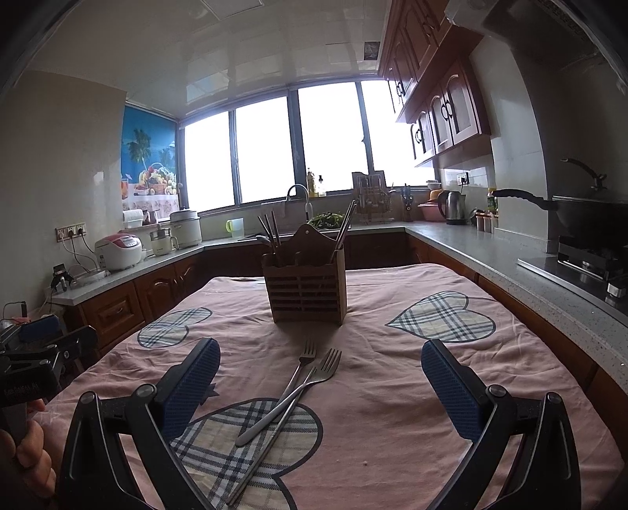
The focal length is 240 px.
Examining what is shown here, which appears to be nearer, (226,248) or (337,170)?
(226,248)

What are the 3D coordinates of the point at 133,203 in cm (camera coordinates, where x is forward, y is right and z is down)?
(160.6, -163.8, -58.4)

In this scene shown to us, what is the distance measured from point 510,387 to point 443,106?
1422mm

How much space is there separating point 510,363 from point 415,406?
160mm

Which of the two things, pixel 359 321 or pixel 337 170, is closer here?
pixel 359 321

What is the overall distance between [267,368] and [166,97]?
259.3cm

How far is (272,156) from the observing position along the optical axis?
219.3cm

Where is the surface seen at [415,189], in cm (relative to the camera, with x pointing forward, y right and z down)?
(196.9, 86.8, -71.9)

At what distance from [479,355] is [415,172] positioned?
7.058ft

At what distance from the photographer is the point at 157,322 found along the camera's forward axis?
49.5cm

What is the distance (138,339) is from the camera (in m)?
0.402

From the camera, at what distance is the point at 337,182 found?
7.096 ft

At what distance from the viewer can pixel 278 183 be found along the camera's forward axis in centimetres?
225.4

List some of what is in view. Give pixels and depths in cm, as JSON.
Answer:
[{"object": "slatted wooden utensil holder", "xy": [305, 288], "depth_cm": 44.8}]

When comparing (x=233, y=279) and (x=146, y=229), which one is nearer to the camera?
(x=233, y=279)

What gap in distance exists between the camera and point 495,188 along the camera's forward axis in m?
1.083

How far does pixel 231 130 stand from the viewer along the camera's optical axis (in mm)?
2136

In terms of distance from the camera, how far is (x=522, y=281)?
0.363 m
